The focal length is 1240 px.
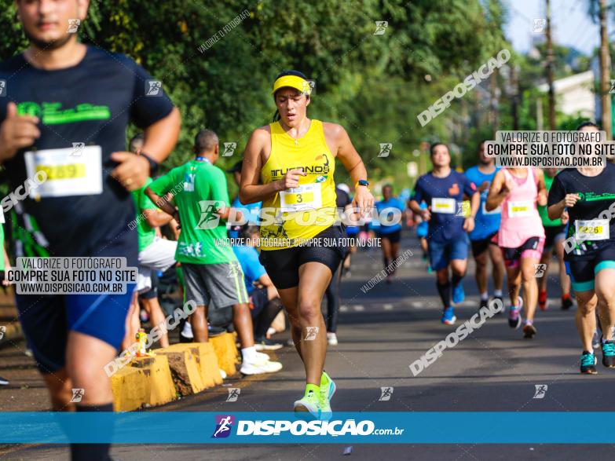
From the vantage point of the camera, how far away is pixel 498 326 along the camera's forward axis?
15.1 meters

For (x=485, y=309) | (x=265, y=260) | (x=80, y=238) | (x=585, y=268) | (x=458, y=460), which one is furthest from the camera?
(x=485, y=309)

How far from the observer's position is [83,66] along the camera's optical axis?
188 inches

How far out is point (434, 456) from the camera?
6715mm

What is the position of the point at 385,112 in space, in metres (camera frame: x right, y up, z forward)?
(4.08, 6.17, 65.00)

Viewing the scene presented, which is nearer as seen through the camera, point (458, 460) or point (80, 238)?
point (80, 238)

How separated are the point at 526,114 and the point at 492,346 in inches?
2225

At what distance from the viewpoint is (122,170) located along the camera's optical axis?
15.0 feet

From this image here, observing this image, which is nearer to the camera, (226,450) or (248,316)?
(226,450)

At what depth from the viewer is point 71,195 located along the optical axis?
4.63 m

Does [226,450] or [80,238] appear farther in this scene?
[226,450]

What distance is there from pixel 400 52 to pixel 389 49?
2.86 feet

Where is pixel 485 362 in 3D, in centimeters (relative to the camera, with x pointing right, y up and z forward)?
(161, -119, 1122)

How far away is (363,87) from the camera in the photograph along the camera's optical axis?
126 feet

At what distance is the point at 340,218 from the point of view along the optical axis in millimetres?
8250

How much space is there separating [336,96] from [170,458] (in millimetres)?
18885

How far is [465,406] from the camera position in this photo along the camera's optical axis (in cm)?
839

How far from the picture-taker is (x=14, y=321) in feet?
59.8

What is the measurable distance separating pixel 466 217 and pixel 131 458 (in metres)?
9.19

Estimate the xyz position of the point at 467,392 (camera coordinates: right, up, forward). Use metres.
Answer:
(1.18, -1.19, 9.14)

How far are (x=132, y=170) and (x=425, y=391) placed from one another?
5.15 meters

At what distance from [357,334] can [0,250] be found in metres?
5.31

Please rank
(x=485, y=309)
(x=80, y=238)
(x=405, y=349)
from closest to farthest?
1. (x=80, y=238)
2. (x=405, y=349)
3. (x=485, y=309)
